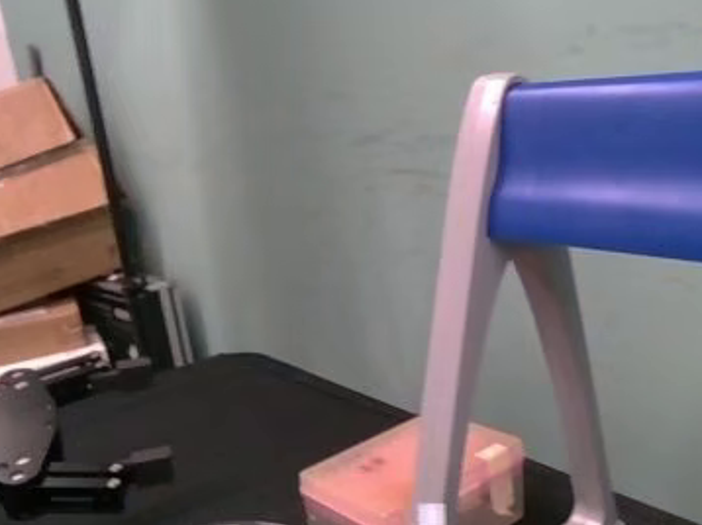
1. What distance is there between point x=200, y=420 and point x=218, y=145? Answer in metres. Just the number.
0.843
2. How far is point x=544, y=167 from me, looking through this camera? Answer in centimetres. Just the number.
32.0
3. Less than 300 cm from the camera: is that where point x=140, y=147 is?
yep
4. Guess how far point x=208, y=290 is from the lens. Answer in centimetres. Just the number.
168.5
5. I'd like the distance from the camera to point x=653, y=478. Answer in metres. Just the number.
0.794
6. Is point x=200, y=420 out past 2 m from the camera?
nope
